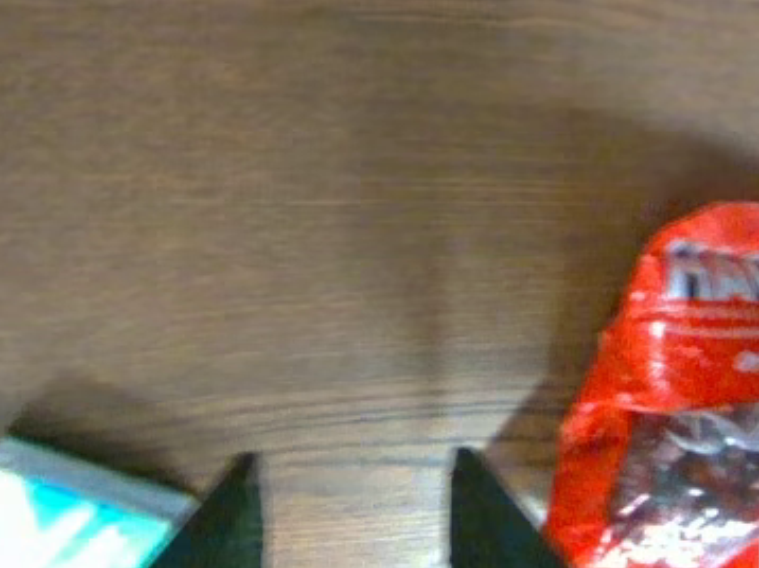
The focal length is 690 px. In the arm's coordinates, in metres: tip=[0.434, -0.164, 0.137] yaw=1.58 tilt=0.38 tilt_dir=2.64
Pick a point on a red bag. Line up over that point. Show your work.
Red bag: at (702, 414)
Where the gripper would land: (279, 287)
Offset right in the picture ≈ 0.143 m
Offset up in the picture ≈ -0.043 m
Picture right, in the arm's axes = (cos(yaw), sin(yaw)) = (cos(1.58), sin(1.58)) = (-0.009, 1.000)
Picture up, in the arm's axes = (-sin(yaw), cos(yaw)) = (-1.000, -0.009)
Move = offset right * picture right + offset up * picture up = 0.143 * (-0.009, 1.000) + (-0.043) * (-1.000, -0.009) = (0.042, 0.143) m
New position = tip + move = (0.434, -0.164) + (0.042, 0.143) = (0.476, -0.021) m
Distance to move = sqrt(0.042^2 + 0.143^2) = 0.149 m
Lined up before moving (within 0.02 m)? 0.149 >= 0.02, so no
